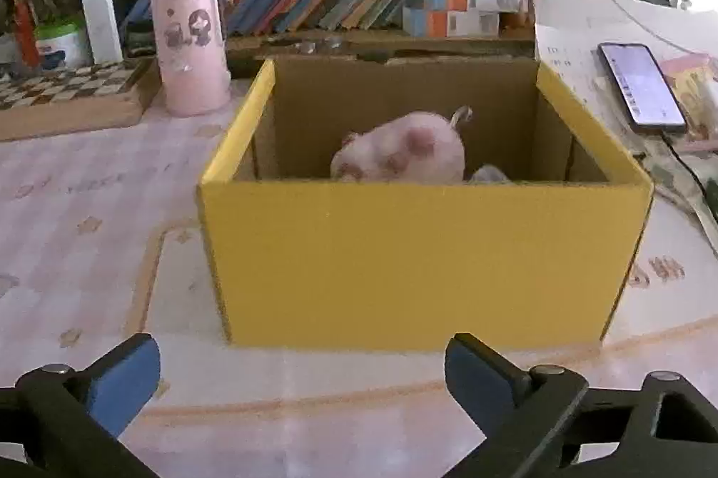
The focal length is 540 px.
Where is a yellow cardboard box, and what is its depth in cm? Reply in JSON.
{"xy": [420, 262], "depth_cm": 27.0}
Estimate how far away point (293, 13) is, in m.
0.79
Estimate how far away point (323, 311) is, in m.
0.30
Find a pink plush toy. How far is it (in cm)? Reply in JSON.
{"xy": [402, 155], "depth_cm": 39.8}
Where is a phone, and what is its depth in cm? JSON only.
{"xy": [641, 83], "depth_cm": 52.3}
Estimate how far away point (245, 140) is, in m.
0.34
